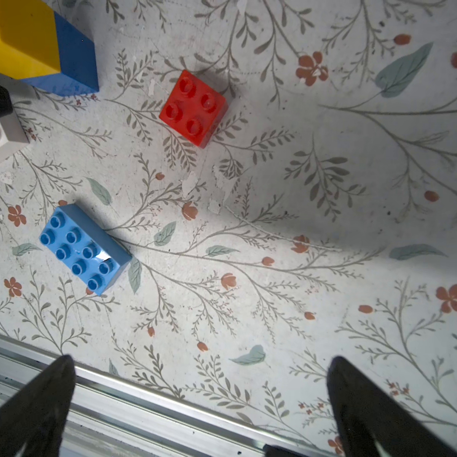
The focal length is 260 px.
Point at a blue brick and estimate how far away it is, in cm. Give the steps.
Location: (96, 259)
Endpoints: (51, 217), (116, 278)
Size in the image = √((116 − 51)² + (278 − 217)²) = 89 px
True size ≈ 6.4 cm
Distance from the camera = focal length × true size / size in the image = 260 × 6.4 / 89 = 18.7 cm
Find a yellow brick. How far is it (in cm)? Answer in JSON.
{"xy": [2, 34], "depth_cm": 11.6}
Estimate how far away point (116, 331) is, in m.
0.220
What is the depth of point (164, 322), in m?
0.209
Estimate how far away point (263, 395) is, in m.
0.202
